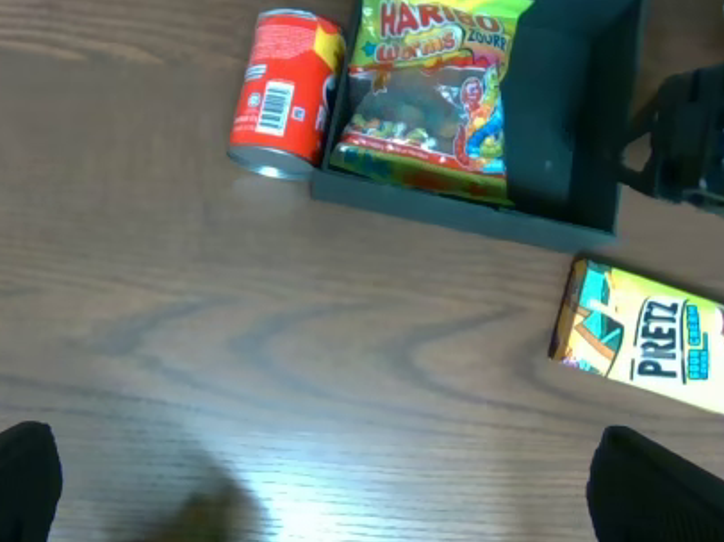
1. In this image, how far are the gripper's fingertips from the red can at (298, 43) in centimetres? Answer in JSON.
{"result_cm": 34.9}
